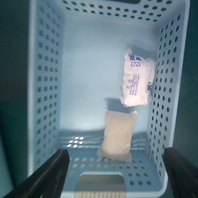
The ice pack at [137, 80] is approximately 6.0 centimetres in width.
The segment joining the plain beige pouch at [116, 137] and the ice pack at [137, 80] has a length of 10.9 centimetres.
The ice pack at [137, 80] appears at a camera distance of 20.8 centimetres.
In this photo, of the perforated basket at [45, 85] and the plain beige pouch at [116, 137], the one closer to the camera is the perforated basket.
